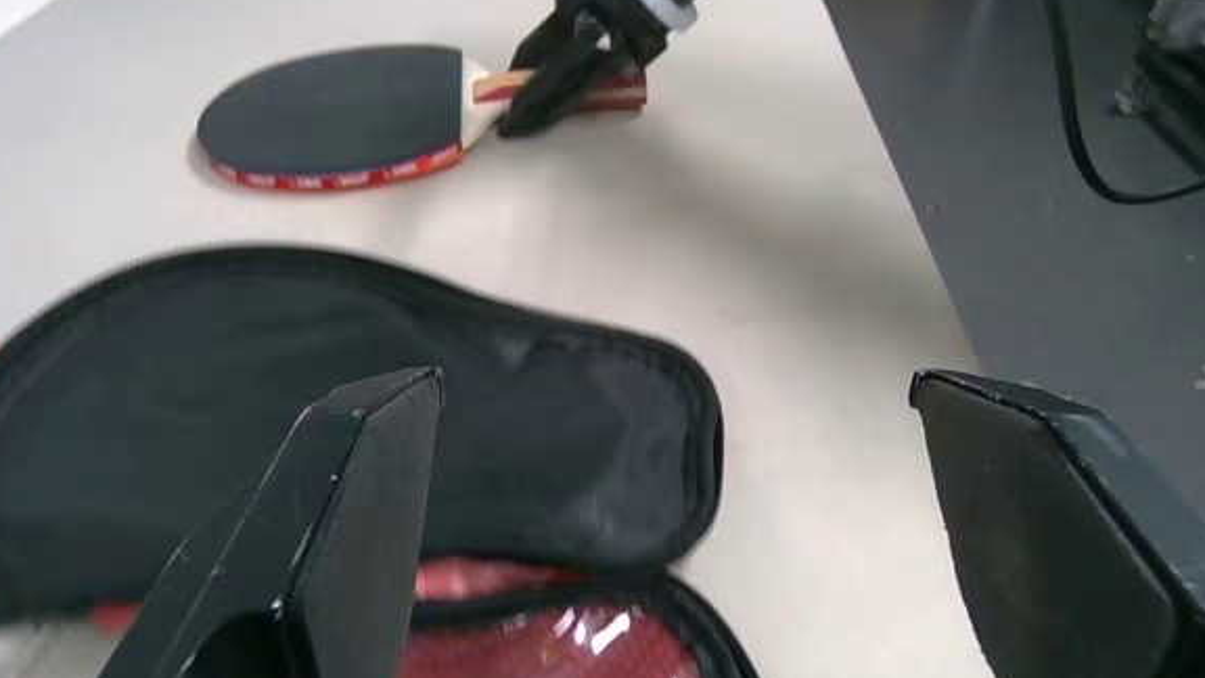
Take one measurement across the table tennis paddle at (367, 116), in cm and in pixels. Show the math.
Actual size: about 17.7 cm
Endpoints: (197, 136), (509, 101)
Size in the image = sqrt((509 - 197)^2 + (136 - 101)^2) = 314 px
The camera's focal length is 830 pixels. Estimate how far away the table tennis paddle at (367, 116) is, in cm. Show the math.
Depth = focal length * actual size / size in the image = 830 * 17.7 / 314 = 46.8 cm
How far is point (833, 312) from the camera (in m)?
0.343
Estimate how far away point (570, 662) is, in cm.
22.4
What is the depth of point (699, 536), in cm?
25.2
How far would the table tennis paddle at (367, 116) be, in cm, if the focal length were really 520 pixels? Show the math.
Depth = focal length * actual size / size in the image = 520 * 17.7 / 314 = 29.3 cm
